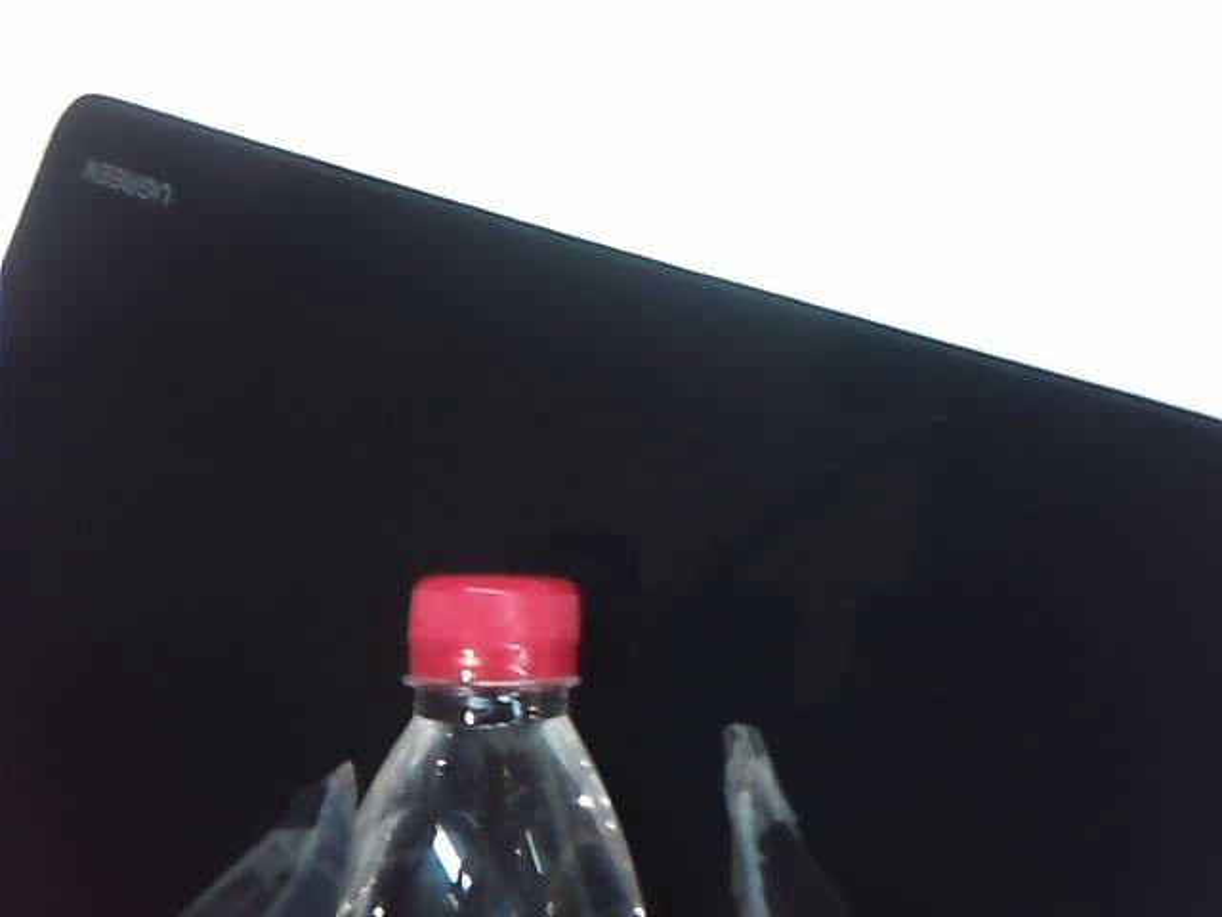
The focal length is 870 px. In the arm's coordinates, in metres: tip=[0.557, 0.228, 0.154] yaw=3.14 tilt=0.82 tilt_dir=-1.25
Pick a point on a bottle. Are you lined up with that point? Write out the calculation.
Bottle: at (506, 812)
Spot straight below the gripper: (725, 724)
Gap right in the image ≈ -0.031 m
Gap up in the image ≈ -0.014 m
Image right, in the arm's axes = (cos(yaw), sin(yaw)) = (cos(3.14), sin(3.14)) = (-1.000, 0.002)
Image up, in the arm's axes = (-sin(yaw), cos(yaw)) = (-0.002, -1.000)
Move = gap right × image right + gap up × image up = -0.031 × (-1.000, 0.002) + (-0.014) × (-0.002, -1.000) = (0.031, 0.014) m
Target = tip + move = (0.557, 0.228) + (0.031, 0.014) = (0.588, 0.242) m
Distance to move = √(0.031² + 0.014²) = 0.034 m
Lined up (within 0.02 m)? 0.034 ≥ 0.02, so no
